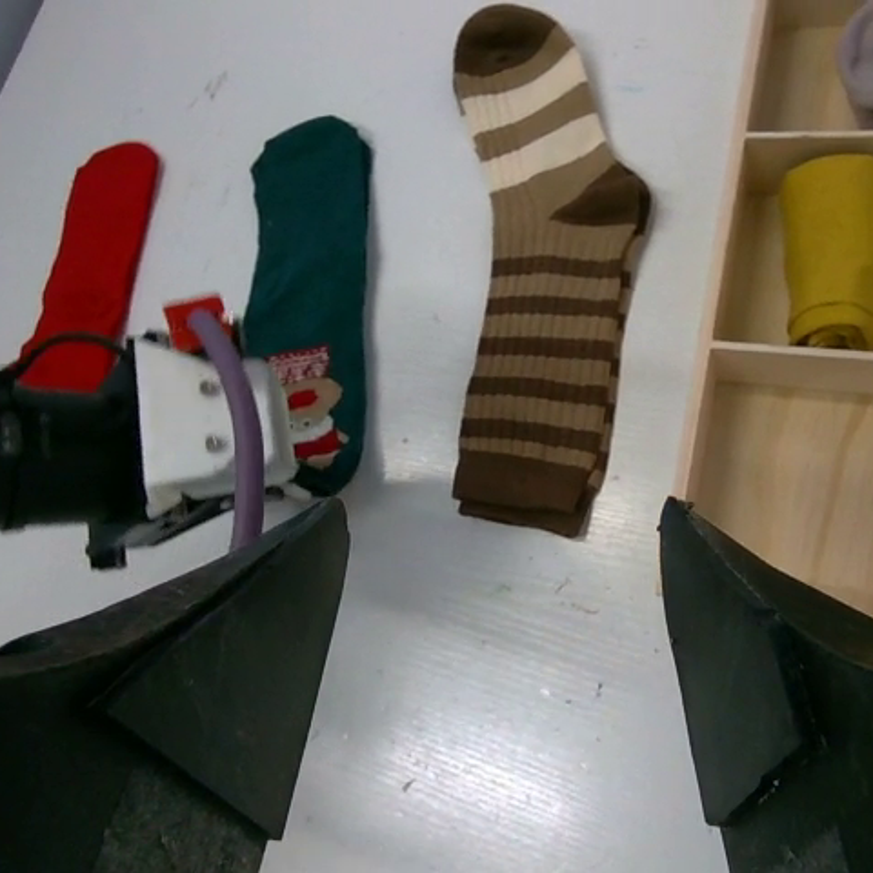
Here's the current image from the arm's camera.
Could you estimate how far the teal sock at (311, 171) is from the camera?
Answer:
0.470 m.
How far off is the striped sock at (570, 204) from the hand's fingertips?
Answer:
0.298 m.
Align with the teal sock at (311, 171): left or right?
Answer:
Left.
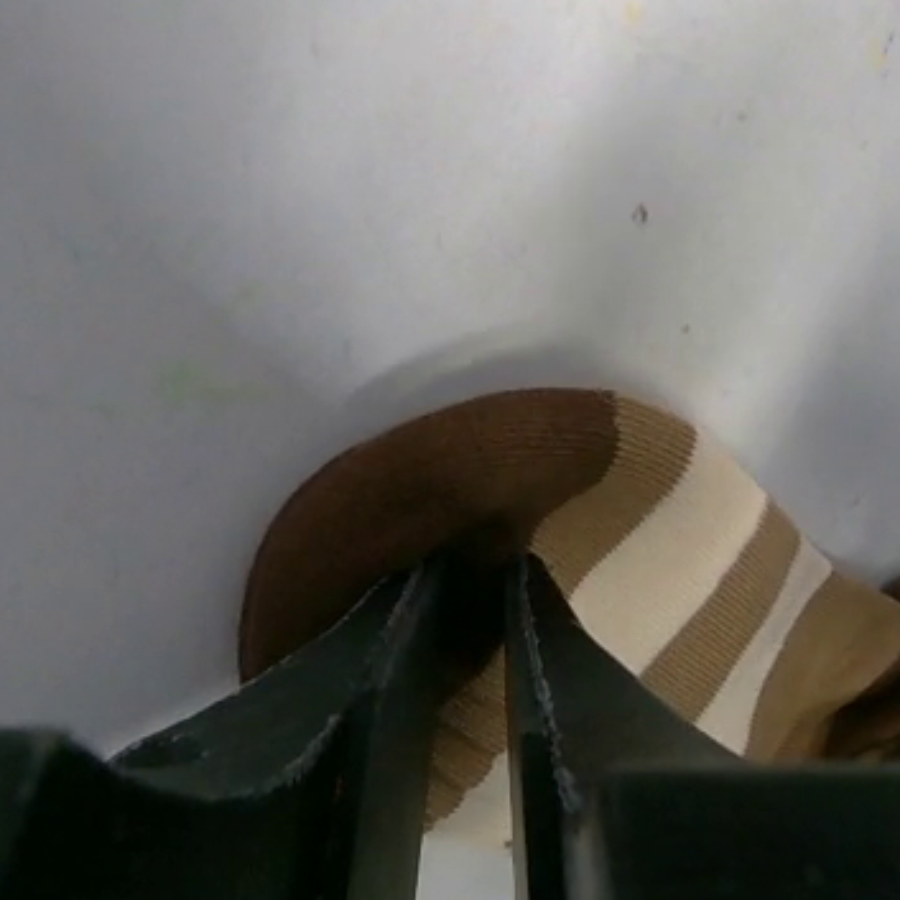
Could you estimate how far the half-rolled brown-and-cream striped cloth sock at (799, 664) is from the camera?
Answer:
0.207 m.
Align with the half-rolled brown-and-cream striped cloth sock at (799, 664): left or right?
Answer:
Right.
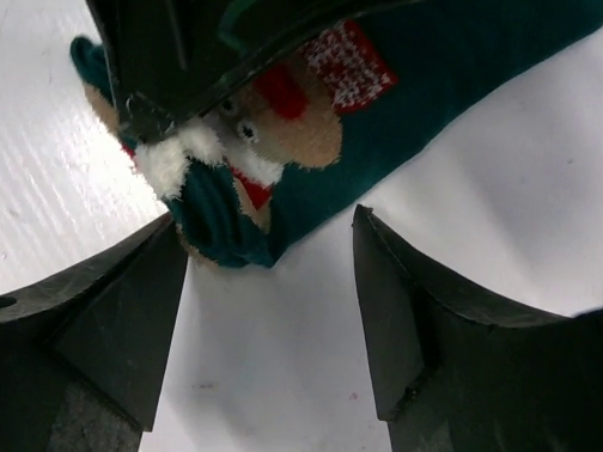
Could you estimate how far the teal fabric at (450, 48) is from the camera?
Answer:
0.146 m.
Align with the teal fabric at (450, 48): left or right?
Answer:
Right.
